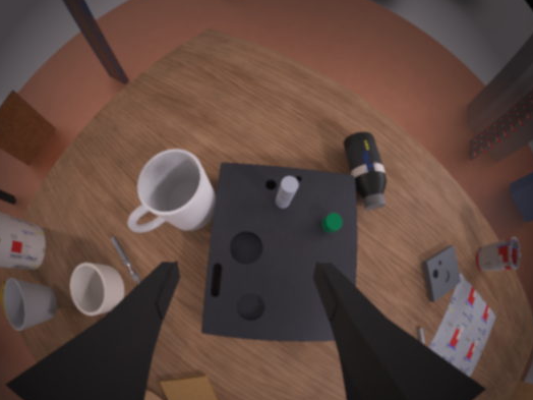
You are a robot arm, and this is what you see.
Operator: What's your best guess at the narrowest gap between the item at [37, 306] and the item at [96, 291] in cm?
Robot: 8
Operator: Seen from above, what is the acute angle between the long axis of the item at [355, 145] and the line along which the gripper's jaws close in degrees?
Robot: 86
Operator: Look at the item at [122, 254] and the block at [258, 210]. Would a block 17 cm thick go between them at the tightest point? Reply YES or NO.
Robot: NO
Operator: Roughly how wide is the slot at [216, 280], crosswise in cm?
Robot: 1
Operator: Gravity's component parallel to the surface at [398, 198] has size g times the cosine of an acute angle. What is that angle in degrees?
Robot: 90
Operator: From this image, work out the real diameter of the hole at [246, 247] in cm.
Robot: 4
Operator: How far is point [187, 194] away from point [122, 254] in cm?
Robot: 12
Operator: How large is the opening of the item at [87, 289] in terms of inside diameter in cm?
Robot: 6
